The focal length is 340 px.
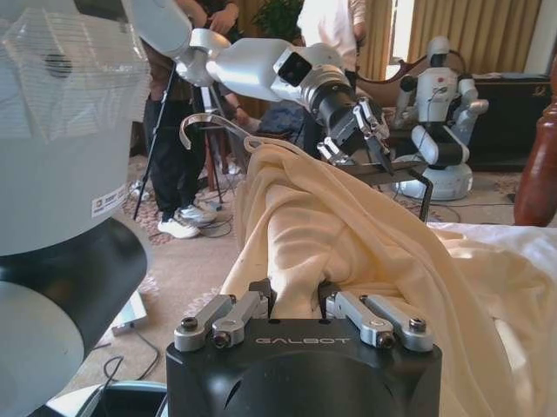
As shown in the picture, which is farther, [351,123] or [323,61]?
[323,61]

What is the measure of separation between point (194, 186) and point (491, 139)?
8.596ft

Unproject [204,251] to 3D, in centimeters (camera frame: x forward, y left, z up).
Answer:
(191.1, 39.0, -23.1)

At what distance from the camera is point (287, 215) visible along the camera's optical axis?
0.739 ft

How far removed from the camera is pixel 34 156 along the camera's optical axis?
0.918 feet

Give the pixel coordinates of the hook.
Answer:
[184,124]

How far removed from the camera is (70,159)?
0.997 ft

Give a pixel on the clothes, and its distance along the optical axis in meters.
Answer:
[348, 229], 0.221 meters

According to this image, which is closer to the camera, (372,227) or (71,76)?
(372,227)

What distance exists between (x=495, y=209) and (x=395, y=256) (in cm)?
262.6

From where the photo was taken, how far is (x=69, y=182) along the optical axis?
31.4cm

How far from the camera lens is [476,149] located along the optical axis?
3065mm

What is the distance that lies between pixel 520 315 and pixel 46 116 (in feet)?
1.983

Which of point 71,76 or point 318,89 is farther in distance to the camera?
point 318,89

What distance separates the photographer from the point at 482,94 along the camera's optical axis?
2.836m

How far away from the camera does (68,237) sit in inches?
13.30

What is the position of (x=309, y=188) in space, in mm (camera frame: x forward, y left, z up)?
(235, -24, 15)

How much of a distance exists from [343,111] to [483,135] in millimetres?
3143

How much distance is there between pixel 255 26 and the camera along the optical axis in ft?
14.045
